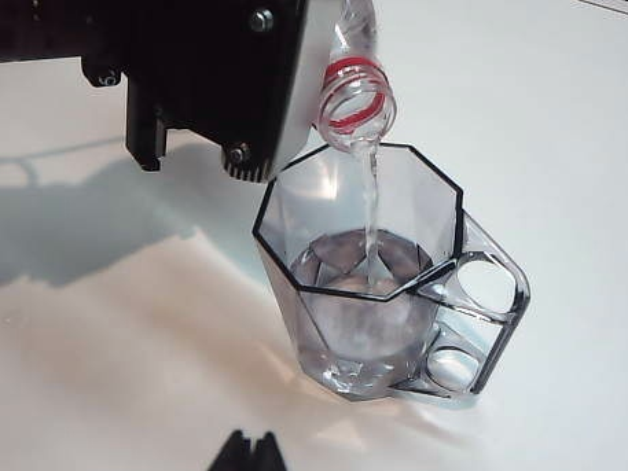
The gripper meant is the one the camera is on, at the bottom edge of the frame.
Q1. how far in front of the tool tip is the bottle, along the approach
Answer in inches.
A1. The bottle is 5.8 inches ahead.

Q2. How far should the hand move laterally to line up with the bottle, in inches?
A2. It comes to 0.8 inches right.

